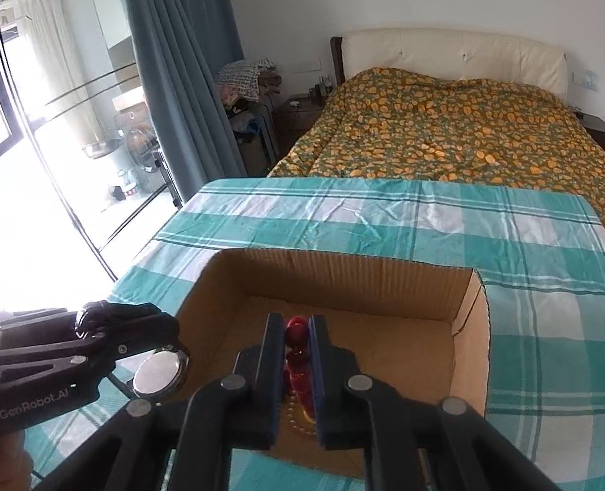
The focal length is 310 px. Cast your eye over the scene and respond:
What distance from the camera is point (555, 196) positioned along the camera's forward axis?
1.461ft

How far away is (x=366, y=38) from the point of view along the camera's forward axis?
1706 mm

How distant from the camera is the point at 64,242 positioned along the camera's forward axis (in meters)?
2.11

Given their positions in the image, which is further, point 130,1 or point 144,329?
point 130,1

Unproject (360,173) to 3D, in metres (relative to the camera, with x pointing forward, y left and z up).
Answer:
(1.178, -0.231, 0.283)

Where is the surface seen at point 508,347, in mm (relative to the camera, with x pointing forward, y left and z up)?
(276, -233, -116)

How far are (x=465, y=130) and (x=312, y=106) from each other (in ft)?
3.96

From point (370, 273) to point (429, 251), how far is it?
15.4 centimetres

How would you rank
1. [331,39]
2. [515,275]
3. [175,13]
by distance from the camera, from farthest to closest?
[331,39], [175,13], [515,275]

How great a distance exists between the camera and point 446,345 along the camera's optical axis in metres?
0.30

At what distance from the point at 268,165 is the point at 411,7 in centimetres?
164.6

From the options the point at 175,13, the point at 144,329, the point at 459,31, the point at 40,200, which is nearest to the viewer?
the point at 144,329

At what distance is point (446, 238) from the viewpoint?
42.9 centimetres

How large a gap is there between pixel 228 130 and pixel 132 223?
2.869 ft

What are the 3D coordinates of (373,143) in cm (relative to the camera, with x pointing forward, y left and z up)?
(139.9, -34.5, 49.0)

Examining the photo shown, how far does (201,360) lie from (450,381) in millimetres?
276

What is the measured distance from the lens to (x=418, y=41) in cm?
157.2

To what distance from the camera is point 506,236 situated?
0.40 metres

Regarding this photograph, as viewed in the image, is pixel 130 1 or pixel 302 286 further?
pixel 130 1

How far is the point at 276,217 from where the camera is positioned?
556 millimetres

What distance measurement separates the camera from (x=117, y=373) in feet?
1.12

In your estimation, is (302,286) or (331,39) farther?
(331,39)

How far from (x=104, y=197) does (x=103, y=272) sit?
141.7 cm
